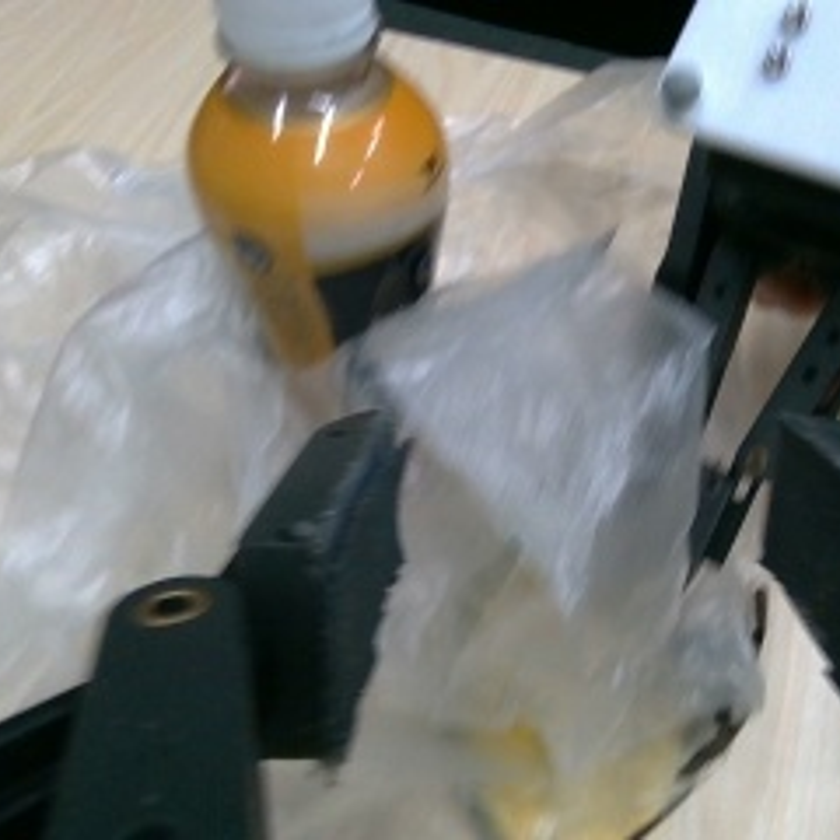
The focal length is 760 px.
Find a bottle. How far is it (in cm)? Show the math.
Position in the image: (313, 138)
Edge pixels: (206, 215), (423, 100)
Size in the image = √((423 − 206)² + (215 − 100)²) = 246 px
Physical size ≈ 5.6 cm
Distance from the camera = focal length × physical size / size in the image = 760 × 5.6 / 246 = 17.3 cm
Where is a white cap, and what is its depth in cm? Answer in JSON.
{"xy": [330, 36], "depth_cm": 14.8}
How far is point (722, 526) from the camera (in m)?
0.190
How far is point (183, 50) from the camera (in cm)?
39.8
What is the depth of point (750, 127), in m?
0.139
